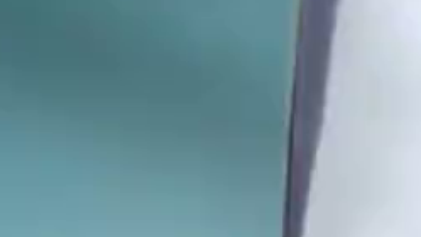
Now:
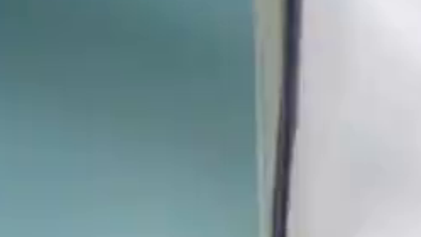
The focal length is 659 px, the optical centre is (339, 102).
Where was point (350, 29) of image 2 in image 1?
[346, 53]
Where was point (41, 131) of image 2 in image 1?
[57, 145]
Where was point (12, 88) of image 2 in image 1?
[31, 105]
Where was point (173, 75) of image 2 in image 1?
[181, 94]
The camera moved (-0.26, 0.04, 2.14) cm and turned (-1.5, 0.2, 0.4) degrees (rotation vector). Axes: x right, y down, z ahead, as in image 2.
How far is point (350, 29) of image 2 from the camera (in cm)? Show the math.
Match in image 1: (346, 53)
Lens distortion: small
Without the rotation = (346, 53) rotated by (1.5, -0.2, -0.4) degrees = (343, 36)
Shift in x = 343 - 350 = -7 px, too small to triangulate
Estimated depth ~ 28.0 cm
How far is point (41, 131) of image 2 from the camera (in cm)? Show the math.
Match in image 1: (57, 145)
Lens distortion: small
Without the rotation = (57, 145) rotated by (1.5, -0.2, -0.4) degrees = (55, 130)
Shift in x = 55 - 41 = 14 px
Pixels from centre = 55 - 339 = -284 px
Depth = (focal length * move right - pixels from centre * move ahead) / shift = (659 * (-0.26) - (-284) * 2.14) / 14 = (-171.34 - (-607.76)) / 14 = 436.42 / 14 = 31.2 cm
